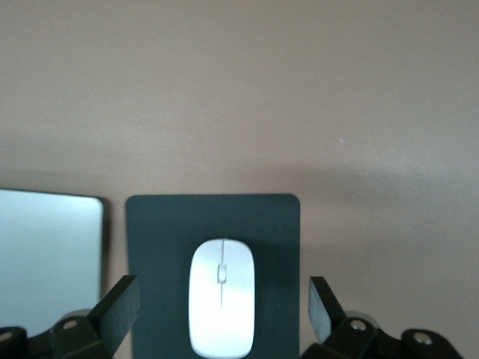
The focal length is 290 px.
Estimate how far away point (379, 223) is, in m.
0.270
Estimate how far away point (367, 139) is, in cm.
26.5
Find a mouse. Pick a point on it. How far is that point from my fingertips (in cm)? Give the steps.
Where the fingertips would meet: pixel (223, 292), depth ≈ 16.4 cm
Mouse: pixel (221, 269), depth ≈ 26.0 cm
Forward = object depth - fingertip depth = 26.0 - 16.4 = 9.6 cm
Right of the fingertips ≈ -0.8 cm
Down from the fingertips ≈ 1.6 cm
Total distance = sqrt(forward^2 + right^2 + down^2) = sqrt(9.6^2 + (-0.8)^2 + 1.6^2) = 9.8 cm
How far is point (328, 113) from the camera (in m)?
0.264
